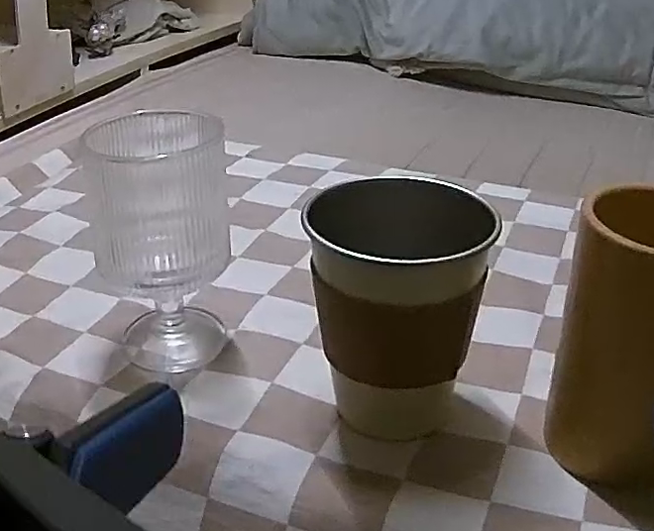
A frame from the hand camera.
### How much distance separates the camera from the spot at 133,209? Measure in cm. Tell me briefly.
Along the camera's viewing axis, the spot at 133,209 is 34.3 centimeters out.

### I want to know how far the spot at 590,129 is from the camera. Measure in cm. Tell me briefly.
Looking through the camera, the spot at 590,129 is about 97.9 centimeters away.

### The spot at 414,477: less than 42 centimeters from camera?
Yes.

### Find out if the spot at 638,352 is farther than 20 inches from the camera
No.

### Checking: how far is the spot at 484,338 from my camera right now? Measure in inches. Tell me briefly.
The estimated depth of the spot at 484,338 from the camera is 16.2 inches.

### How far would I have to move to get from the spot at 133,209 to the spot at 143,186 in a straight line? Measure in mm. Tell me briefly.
The real-world distance between the spot at 133,209 and the spot at 143,186 is approximately 13 millimeters.

